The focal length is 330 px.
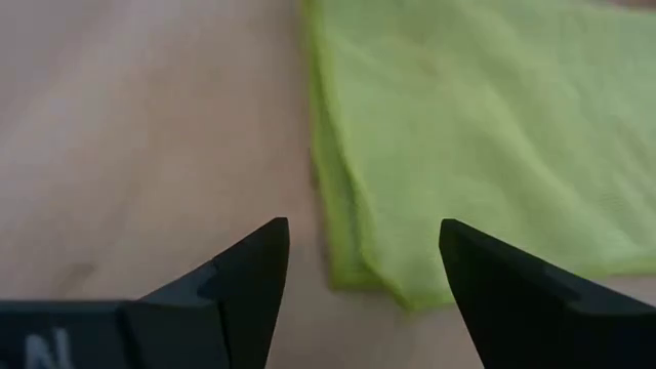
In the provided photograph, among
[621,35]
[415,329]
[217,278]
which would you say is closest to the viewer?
[217,278]

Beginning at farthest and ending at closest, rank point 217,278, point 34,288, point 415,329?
point 415,329, point 34,288, point 217,278

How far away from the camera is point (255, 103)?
5.10 inches

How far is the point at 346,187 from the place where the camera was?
0.405ft

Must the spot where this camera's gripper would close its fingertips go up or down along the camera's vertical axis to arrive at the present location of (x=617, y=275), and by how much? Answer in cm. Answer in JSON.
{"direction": "down", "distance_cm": 2.2}

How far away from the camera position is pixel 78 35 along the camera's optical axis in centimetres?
12.1

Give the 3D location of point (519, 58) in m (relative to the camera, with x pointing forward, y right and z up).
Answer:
(0.168, 0.097, 0.063)

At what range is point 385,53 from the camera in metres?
0.153

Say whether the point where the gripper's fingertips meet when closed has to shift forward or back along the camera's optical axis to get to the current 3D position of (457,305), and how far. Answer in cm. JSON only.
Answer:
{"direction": "back", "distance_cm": 2.1}

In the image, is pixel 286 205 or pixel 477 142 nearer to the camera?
pixel 286 205

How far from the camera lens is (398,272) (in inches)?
4.69

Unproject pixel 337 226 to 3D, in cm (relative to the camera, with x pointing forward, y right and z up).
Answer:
(11.8, 0.3, -1.5)

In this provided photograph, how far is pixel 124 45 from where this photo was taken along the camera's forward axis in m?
0.124

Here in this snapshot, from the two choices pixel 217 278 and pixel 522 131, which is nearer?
pixel 217 278

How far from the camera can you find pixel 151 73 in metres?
0.123

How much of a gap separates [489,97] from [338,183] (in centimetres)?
9.3

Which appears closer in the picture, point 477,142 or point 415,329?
point 415,329

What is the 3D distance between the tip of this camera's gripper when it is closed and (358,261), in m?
0.010

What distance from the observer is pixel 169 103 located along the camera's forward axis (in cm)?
12.1

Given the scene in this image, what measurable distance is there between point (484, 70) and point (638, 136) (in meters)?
0.091

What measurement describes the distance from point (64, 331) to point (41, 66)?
0.395 ft

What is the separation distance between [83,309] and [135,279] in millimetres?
73

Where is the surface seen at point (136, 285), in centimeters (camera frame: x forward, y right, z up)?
(9.8, -5.6, -3.0)

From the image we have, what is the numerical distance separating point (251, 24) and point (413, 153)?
89 mm

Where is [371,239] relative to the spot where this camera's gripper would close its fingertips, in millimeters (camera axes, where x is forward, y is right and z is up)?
(10, 5, -2)

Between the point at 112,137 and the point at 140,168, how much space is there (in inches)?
0.58

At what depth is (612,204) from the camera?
159mm
